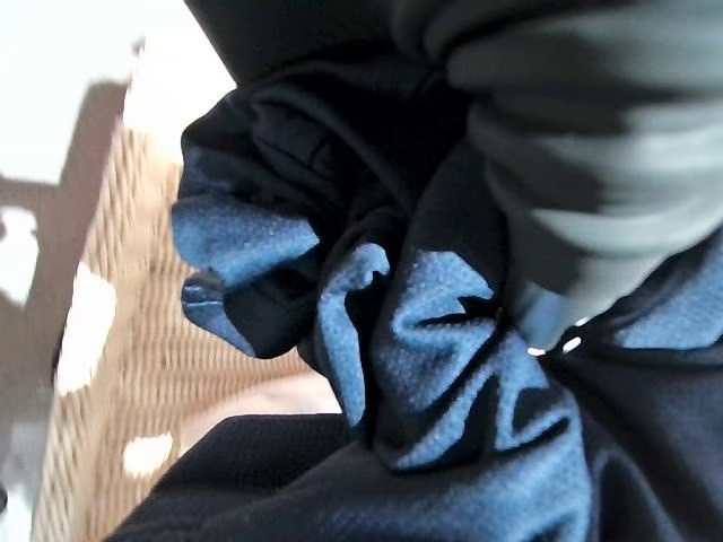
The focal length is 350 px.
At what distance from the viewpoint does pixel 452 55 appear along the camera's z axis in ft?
0.173

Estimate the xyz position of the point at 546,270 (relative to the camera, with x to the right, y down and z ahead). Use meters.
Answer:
(0.031, -0.004, 0.062)

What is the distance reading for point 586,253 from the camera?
56 mm

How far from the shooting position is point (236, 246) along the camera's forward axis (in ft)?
0.263

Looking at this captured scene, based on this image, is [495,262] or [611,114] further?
[495,262]

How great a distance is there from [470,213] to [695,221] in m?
0.033

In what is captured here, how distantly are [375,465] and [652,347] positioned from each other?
65 mm

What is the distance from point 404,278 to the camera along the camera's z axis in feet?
0.208

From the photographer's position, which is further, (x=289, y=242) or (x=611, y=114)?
(x=289, y=242)

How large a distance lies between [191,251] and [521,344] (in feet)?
0.242

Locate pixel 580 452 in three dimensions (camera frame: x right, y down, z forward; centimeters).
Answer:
(3.8, 2.9, 6.4)

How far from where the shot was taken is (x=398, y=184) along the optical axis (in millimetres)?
70

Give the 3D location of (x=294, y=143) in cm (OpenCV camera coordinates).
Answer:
(-1.7, -3.3, 7.9)

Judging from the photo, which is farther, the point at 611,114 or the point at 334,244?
the point at 334,244

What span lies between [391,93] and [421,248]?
33 mm

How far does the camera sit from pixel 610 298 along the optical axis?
0.205ft

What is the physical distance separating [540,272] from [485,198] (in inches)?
0.65

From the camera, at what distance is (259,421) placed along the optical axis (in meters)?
0.095

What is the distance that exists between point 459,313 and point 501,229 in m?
0.017

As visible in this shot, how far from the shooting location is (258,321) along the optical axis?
0.284 feet

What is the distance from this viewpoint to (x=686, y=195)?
0.162ft
